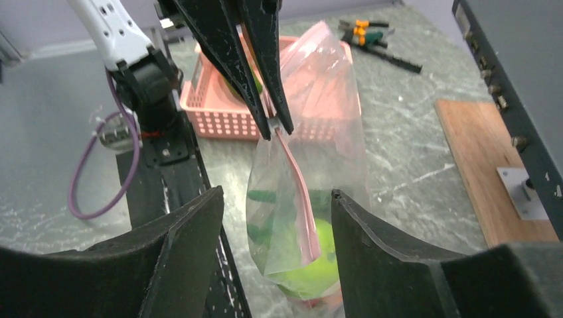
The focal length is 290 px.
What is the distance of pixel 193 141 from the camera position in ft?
1.715

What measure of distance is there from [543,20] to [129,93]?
521mm

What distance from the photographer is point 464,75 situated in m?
0.686

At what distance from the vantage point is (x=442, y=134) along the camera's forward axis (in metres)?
0.576

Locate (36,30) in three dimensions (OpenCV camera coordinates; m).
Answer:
(-0.528, -0.268, 0.601)

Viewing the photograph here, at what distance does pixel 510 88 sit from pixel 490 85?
0.133 feet

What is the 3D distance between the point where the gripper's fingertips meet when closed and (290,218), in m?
0.022

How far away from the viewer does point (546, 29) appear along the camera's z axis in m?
0.306

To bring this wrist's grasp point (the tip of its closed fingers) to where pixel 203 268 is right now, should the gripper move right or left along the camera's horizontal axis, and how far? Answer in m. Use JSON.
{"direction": "left", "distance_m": 0.027}

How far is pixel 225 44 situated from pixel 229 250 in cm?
34.2

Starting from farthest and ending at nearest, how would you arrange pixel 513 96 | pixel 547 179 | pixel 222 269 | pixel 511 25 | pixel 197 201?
pixel 222 269
pixel 511 25
pixel 513 96
pixel 547 179
pixel 197 201

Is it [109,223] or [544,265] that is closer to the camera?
[544,265]

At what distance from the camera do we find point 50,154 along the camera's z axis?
1.568 ft

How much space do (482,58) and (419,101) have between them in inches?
11.65

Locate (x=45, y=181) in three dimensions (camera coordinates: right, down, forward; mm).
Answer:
(-382, 37, 452)

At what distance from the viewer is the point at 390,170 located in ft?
1.701

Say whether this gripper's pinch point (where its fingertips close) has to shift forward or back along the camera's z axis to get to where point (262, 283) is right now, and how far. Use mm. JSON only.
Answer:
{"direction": "forward", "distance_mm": 249}

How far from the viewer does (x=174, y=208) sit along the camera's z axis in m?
0.445

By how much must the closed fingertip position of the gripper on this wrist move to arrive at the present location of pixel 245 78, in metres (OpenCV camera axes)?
(-0.017, -0.062, 0.007)

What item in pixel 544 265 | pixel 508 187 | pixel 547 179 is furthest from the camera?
pixel 508 187

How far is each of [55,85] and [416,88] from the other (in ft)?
2.476

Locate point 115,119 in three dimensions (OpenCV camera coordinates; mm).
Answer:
(-314, -70, 525)

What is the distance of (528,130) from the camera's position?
26.7 centimetres

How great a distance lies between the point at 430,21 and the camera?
2.649ft

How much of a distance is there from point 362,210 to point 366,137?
0.469m

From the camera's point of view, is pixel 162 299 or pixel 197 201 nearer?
pixel 162 299

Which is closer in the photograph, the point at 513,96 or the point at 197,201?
the point at 197,201
